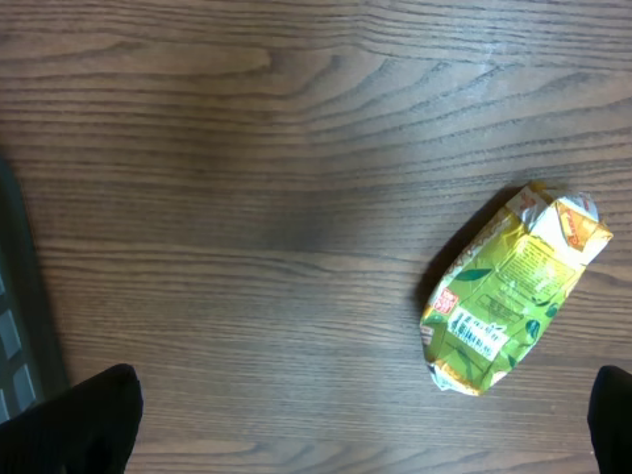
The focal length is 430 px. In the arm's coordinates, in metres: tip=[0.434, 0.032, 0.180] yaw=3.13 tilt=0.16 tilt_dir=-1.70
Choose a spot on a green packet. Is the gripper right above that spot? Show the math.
Green packet: at (507, 283)
Spot straight below the gripper: (352, 204)
Offset right in the image ≈ 0.088 m
Offset up in the image ≈ -0.036 m
Image right, in the arm's axes = (cos(yaw), sin(yaw)) = (cos(3.13), sin(3.13)) = (-1.000, 0.012)
Image up, in the arm's axes = (-sin(yaw), cos(yaw)) = (-0.012, -1.000)
Move = offset right · image right + offset up · image up = 0.088 · (-1.000, 0.012) + (-0.036) · (-0.012, -1.000) = (-0.088, 0.037) m
Goal = tip + move = (0.434, 0.032) + (-0.088, 0.037) = (0.346, 0.069) m
Length of the move = √((-0.088)² + 0.037²) = 0.095 m
Lined up (within 0.02 m)? 0.095 ≥ 0.02, so no
